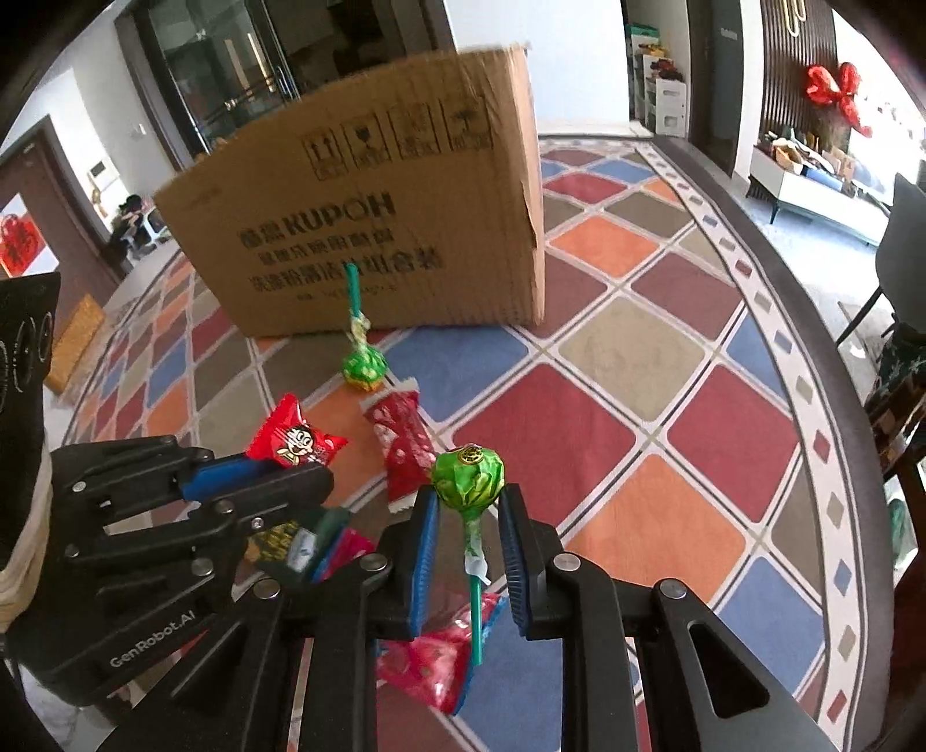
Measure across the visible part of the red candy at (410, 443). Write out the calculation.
Physical size ≈ 2.2 cm
Edge pixels: (382, 451), (429, 438)
Size in pixels = √((429 − 382)² + (451 − 438)²) = 49 px
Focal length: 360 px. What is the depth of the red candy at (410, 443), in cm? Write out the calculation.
Distance = focal length × physical size / size in pixels = 360 × 2.2 / 49 = 16.2 cm
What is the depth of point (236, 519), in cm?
9.2
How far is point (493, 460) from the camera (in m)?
0.114
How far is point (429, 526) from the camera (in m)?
0.093
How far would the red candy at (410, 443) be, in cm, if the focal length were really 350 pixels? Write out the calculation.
Distance = focal length × physical size / size in pixels = 350 × 2.2 / 49 = 15.7 cm
